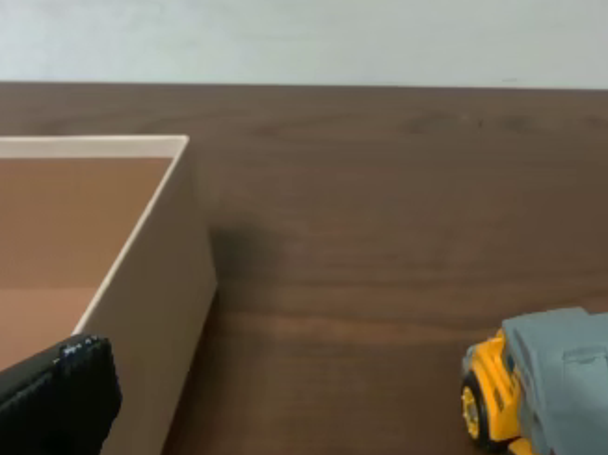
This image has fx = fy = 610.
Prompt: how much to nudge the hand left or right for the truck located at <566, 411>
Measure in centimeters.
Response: Something like 6.0 cm to the right.

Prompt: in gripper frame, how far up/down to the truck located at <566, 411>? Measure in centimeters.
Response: It's 9.2 cm down in the gripper's frame.

